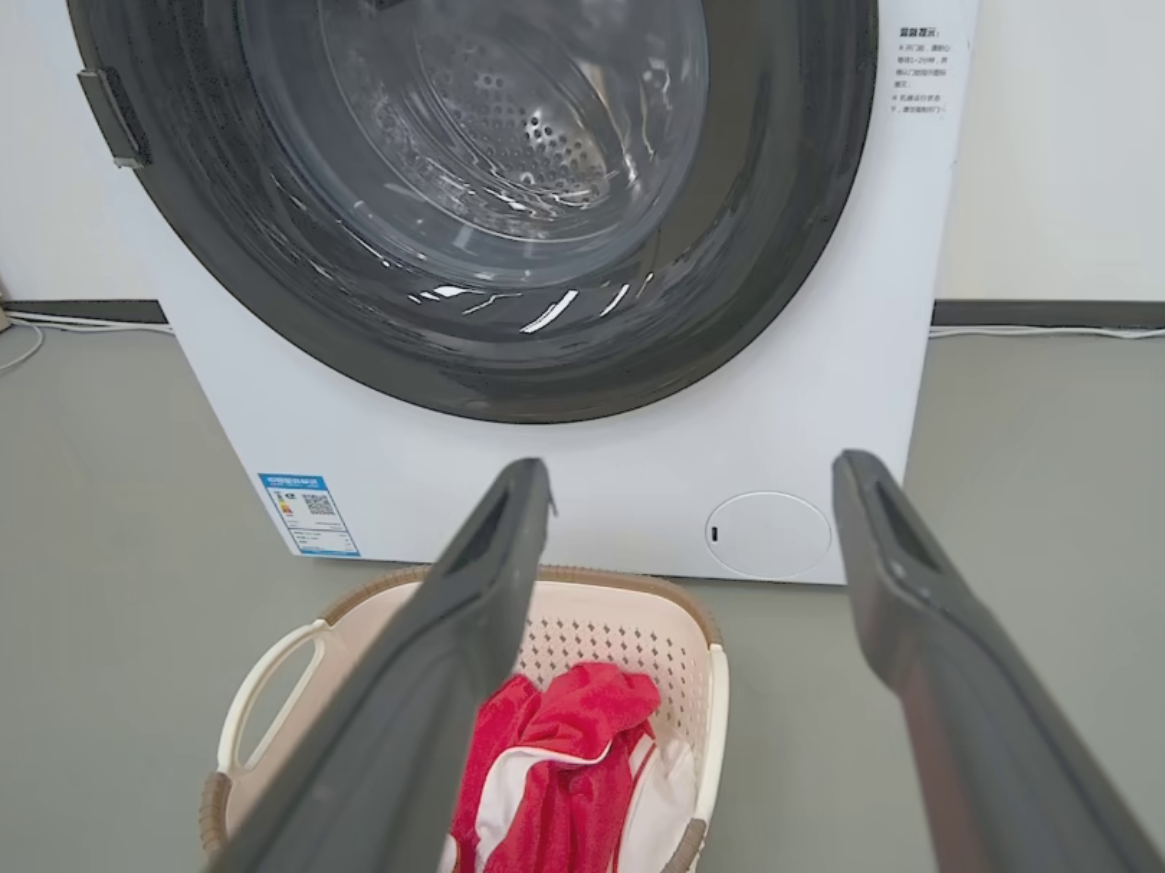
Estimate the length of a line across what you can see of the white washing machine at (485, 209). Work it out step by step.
Physical span ~ 62.8 cm
Opposite edges: (118, 209), (945, 209)
Span in pixels = 945 - 118 = 827 px
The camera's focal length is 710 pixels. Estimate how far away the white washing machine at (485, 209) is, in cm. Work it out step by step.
Depth = focal length * physical span / span in pixels = 710 * 62.8 / 827 = 53.9 cm
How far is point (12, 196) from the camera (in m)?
1.222
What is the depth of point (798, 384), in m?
0.579
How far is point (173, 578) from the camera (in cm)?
80.2
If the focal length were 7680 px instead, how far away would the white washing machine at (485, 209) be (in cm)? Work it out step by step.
Depth = focal length * physical span / span in pixels = 7680 * 62.8 / 827 = 583.2 cm
